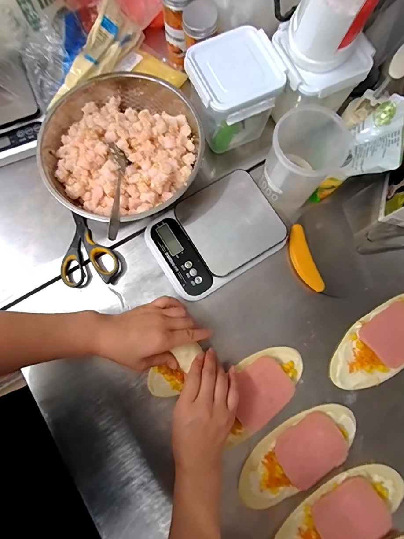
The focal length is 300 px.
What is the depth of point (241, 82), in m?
0.41
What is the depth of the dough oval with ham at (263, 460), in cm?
42.4
